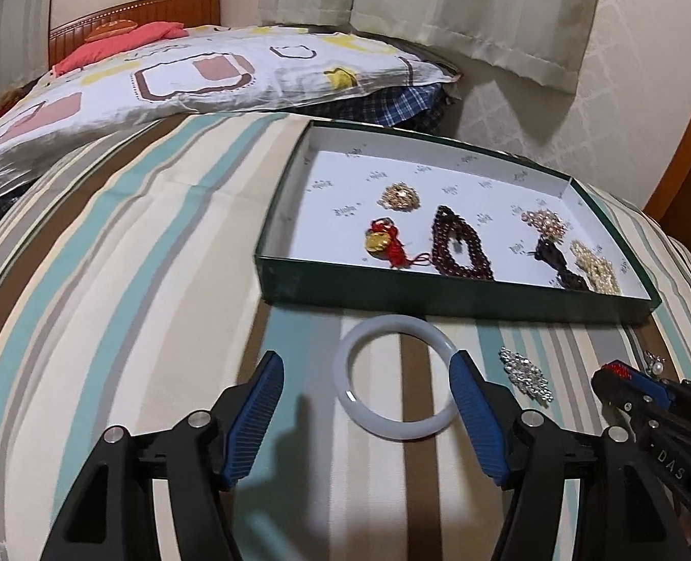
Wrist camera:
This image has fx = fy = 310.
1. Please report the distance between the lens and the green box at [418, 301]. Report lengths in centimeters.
Approximately 17.3 centimeters.
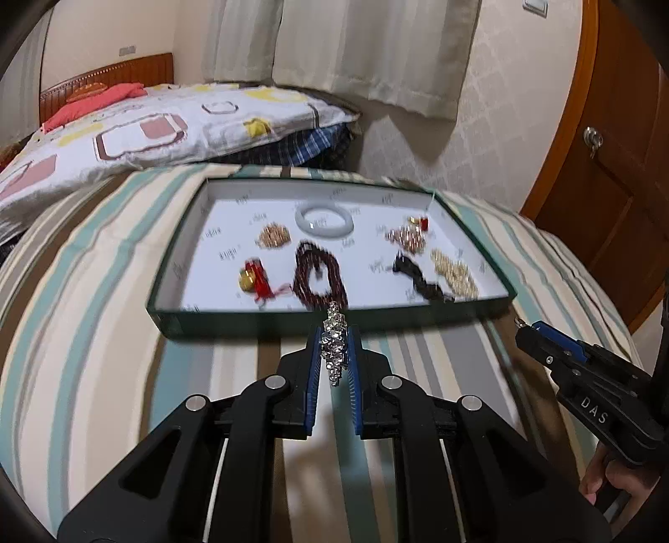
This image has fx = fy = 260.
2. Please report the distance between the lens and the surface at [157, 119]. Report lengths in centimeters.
Approximately 50.3 centimeters.
